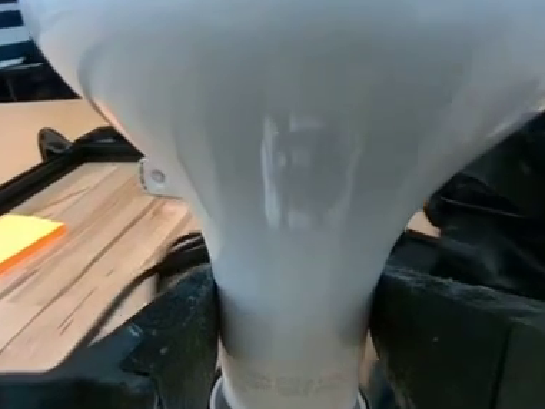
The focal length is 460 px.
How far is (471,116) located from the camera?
0.068 m

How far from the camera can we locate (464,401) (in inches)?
2.99

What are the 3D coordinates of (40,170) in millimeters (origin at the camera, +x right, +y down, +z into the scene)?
(-252, -37, 484)

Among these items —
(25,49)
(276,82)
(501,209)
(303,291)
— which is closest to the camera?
(276,82)

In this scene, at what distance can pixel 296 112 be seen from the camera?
0.064 m

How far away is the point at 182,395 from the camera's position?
0.072 meters

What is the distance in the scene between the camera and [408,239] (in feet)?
0.676

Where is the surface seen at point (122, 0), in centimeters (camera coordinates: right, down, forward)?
(-1.9, -2.6, 5.8)

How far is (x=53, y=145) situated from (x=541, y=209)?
51.9 cm

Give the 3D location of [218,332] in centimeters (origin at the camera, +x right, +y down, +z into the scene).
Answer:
(-1.2, 2.8, 10.1)

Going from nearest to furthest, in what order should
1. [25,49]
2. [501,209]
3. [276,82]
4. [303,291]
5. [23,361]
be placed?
[276,82] < [303,291] < [501,209] < [23,361] < [25,49]

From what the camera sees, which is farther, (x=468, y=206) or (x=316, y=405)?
(x=468, y=206)

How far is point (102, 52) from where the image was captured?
6.4cm

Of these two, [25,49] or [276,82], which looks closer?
[276,82]

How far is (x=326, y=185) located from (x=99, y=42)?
3.9cm

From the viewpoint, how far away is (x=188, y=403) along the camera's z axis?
76 millimetres

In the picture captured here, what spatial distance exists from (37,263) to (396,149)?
335 mm

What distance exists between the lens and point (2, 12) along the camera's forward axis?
192.9 cm

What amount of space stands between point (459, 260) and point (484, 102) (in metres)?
0.130

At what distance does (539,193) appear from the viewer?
163mm

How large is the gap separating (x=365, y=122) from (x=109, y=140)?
0.528 metres
